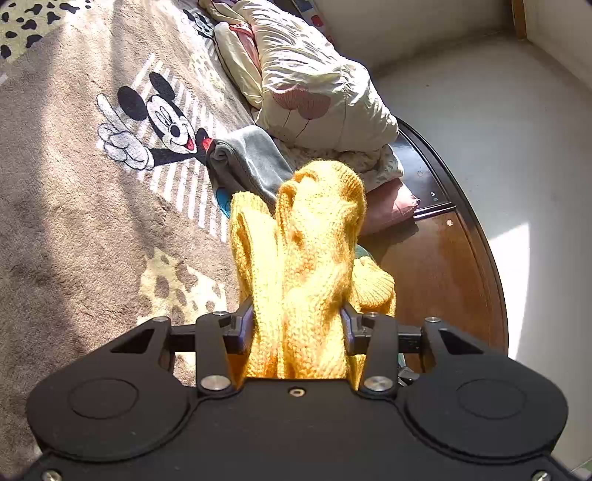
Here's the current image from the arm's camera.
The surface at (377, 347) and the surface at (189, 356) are 10.2 inches apart.
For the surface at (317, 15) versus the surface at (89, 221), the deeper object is the surface at (317, 15).
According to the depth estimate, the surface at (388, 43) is 55.8 inches from the camera.
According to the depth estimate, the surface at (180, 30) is 20.5 inches from the camera.
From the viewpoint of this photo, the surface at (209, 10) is 28.5 inches away.
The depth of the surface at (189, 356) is 10.6 inches.
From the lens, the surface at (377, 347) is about 3.0 inches away.
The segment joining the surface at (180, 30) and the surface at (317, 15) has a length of 43.3 inches.
